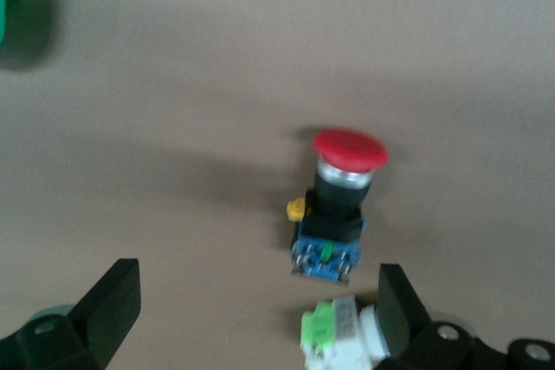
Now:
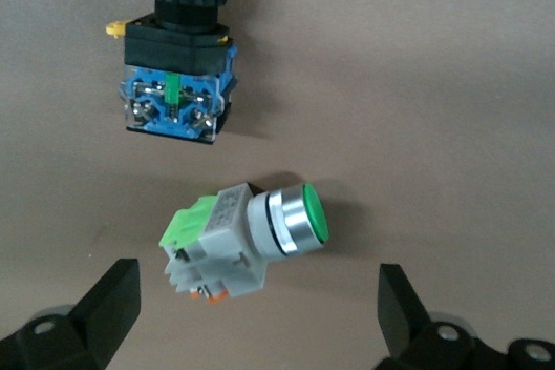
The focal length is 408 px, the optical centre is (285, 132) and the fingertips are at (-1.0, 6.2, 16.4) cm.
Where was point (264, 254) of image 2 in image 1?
[375, 355]
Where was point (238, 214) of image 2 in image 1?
[357, 327]
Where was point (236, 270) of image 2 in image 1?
[356, 365]
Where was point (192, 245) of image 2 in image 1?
[329, 348]
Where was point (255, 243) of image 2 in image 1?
[369, 347]
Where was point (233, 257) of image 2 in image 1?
[356, 357]
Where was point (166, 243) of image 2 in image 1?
[305, 341]
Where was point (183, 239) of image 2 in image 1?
[319, 341]
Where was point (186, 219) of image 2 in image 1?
[314, 322]
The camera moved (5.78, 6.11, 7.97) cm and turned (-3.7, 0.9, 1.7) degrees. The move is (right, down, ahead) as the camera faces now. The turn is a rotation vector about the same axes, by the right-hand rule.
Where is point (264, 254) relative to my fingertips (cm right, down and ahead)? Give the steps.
Same point in image 1: (375, 355)
Lens distortion: small
Without the rotation = (375, 355) rotated by (3.7, -0.9, -1.7) degrees = (372, 319)
Shift in x = 372 − 264 = 108 px
Pixels from centre = 372 − 285 = 87 px
Depth = (focal length × move right − pixels from centre × move ahead) / shift = (408 × 5.78 − 87 × 7.97) / 108 = (2358.24 − 693.39) / 108 = 1664.85 / 108 = 15.4 cm
Right of the camera = (x − centre x) × depth / focal length = (264 − 285) × 15.4 / 408 = -0.8 cm
Down from the camera = (y − centre y) × depth / focal length = (254 − 132) × 15.4 / 408 = 4.6 cm
From the fingertips = (right, down, depth) − fingertips = (-0.8, 4.6, 15.4) − (-1.0, 6.2, 16.4) = (0.2, -1.6, -1.0) cm
Between the fingers? maybe
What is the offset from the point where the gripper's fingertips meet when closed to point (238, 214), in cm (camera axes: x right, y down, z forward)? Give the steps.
Same point in image 1: (357, 327)
Lens distortion: small
Without the rotation = (357, 327) rotated by (3.7, -0.9, -1.7) degrees = (354, 293)
Shift in x = 354 − 238 = 116 px
Pixels from centre = 354 − 285 = 69 px
Depth = (focal length × move right − pixels from centre × move ahead) / shift = (408 × 5.78 − 69 × 7.97) / 116 = (2358.24 − 549.93) / 116 = 1808.31 / 116 = 15.6 cm
Right of the camera = (x − centre x) × depth / focal length = (238 − 285) × 15.6 / 408 = -1.8 cm
Down from the camera = (y − centre y) × depth / focal length = (214 − 132) × 15.6 / 408 = 3.1 cm
From the fingertips = (right, down, depth) − fingertips = (-1.8, 3.1, 15.6) − (-1.0, 6.2, 16.4) = (-0.8, -3.1, -0.8) cm
Between the fingers? no
